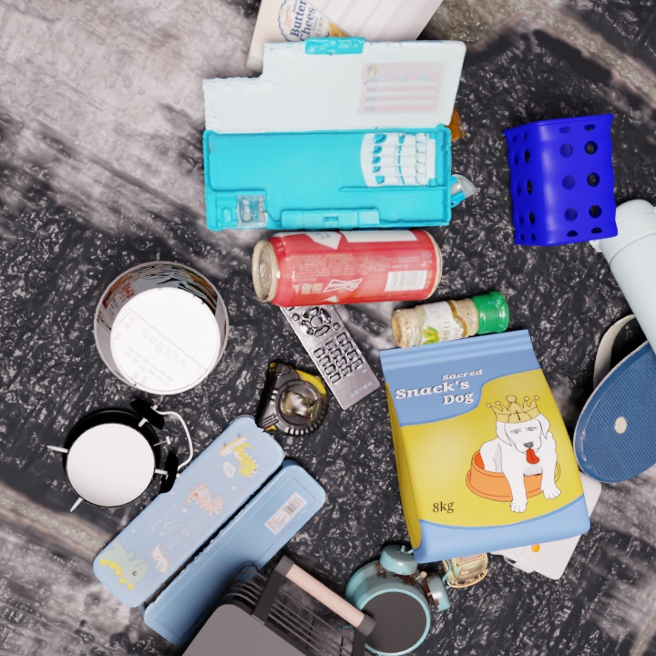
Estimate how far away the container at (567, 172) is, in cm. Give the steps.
Opposite edges: (560, 118), (560, 244)
Actual size ≈ 12.2 cm
Apparent size = 244 - 118 = 126 px
Focal length ≈ 840 px
Depth = focal length · actual size / apparent size = 840 · 12.2 / 126 = 81.3 cm
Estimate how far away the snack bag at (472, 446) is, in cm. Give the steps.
Opposite edges: (461, 338), (498, 551)
Actual size ≈ 20.6 cm
Apparent size = √((498 - 461)² + (551 - 338)²) = 216 px
Depth = focal length · actual size / apparent size = 840 · 20.6 / 216 = 80.1 cm
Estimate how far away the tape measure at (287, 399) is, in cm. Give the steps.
Opposite edges: (302, 370), (285, 435)
Actual size ≈ 6.3 cm
Apparent size = √((302 - 285)² + (435 - 370)²) = 67 px
Depth = focal length · actual size / apparent size = 840 · 6.3 / 67 = 79.0 cm
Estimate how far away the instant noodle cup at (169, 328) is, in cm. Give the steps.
Opposite edges: (93, 327), (228, 327)
Actual size ≈ 11.6 cm
Apparent size = 228 - 93 = 135 px
Depth = focal length · actual size / apparent size = 840 · 11.6 / 135 = 72.2 cm
